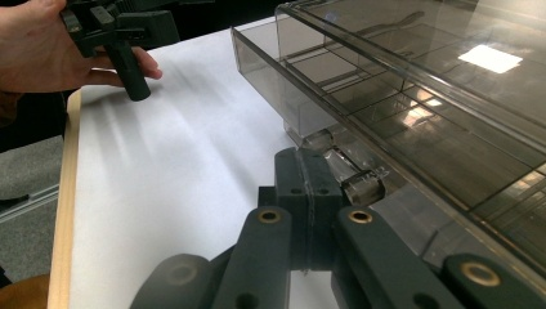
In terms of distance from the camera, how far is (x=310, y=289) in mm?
154

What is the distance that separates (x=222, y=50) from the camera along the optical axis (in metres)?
0.39

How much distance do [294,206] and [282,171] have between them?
1.5cm

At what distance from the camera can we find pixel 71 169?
0.27 metres

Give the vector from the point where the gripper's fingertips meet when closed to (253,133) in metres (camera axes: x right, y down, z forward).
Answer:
(-0.026, -0.025, 0.141)

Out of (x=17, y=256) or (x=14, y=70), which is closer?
(x=14, y=70)

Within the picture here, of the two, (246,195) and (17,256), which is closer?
(246,195)

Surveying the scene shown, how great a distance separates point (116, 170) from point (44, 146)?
1596 millimetres

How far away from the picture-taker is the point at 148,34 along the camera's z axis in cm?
20.4

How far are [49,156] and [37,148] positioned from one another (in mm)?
125

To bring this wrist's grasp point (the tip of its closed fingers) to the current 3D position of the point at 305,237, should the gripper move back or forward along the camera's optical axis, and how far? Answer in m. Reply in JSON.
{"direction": "back", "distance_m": 0.036}

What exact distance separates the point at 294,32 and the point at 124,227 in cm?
17.3

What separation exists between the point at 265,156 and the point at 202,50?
0.778 feet

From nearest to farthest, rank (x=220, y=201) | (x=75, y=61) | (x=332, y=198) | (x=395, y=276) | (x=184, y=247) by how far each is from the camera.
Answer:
(x=395, y=276), (x=332, y=198), (x=184, y=247), (x=220, y=201), (x=75, y=61)

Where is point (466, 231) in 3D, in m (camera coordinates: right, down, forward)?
(0.042, 0.017, 0.060)

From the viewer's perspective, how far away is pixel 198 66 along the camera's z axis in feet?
1.18

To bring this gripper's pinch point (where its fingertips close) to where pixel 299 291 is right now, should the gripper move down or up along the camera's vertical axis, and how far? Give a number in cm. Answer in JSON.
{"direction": "down", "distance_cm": 6.9}

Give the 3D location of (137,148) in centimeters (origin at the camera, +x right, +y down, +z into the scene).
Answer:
(-12.4, -0.5, 25.6)

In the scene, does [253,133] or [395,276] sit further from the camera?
[253,133]

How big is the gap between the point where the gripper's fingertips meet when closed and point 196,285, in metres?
0.07

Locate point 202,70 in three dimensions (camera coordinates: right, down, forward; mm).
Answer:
(-87, -105, 351)

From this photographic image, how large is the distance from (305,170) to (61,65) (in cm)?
31.5

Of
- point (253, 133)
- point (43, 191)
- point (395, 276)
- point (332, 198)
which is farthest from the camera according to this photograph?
point (43, 191)

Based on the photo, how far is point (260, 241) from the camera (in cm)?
6.1

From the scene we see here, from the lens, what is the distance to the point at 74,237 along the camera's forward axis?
196 millimetres

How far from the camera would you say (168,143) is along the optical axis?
25.6 cm

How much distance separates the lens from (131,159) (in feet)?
0.81
